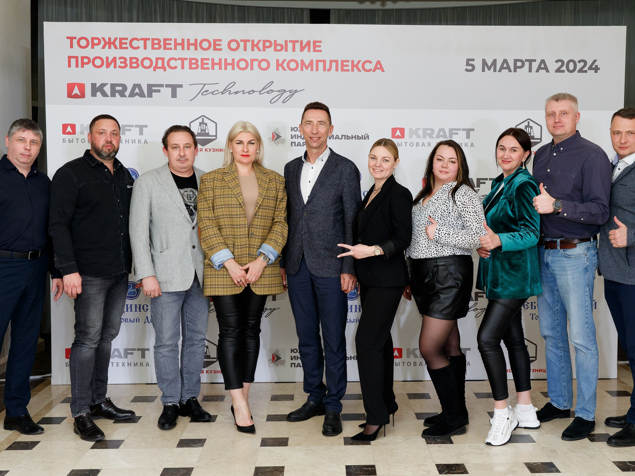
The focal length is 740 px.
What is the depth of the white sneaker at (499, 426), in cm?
412.4
